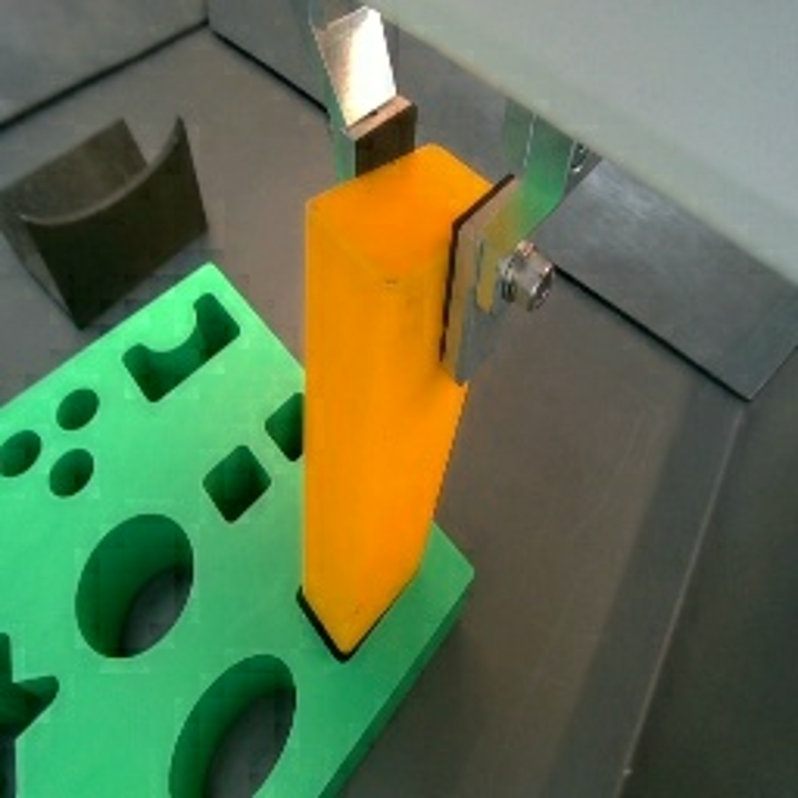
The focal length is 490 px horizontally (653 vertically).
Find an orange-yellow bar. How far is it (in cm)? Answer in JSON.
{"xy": [384, 413], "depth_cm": 13.6}
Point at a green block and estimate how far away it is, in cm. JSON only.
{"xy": [173, 441], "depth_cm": 26.0}
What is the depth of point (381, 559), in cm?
19.0
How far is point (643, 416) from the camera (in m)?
0.35
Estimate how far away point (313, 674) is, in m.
0.21
